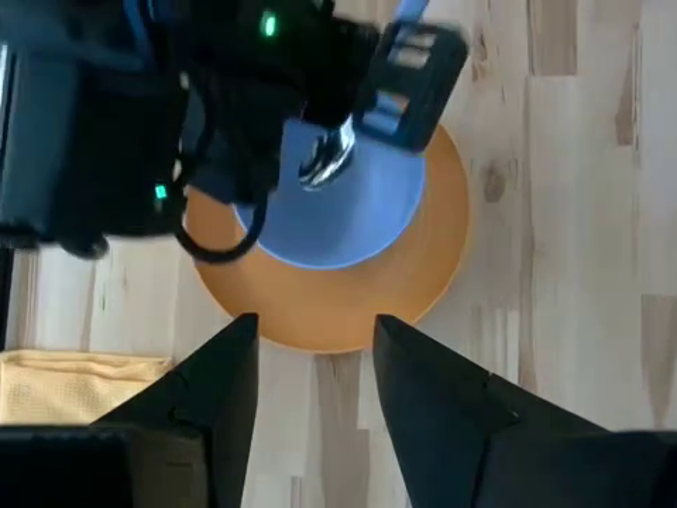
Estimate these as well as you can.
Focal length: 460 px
The three-part move needed to put the fingertips on the yellow cloth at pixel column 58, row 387 is 22.5 centimeters to the left, 20.8 centimeters down and 26.7 centimeters forward.
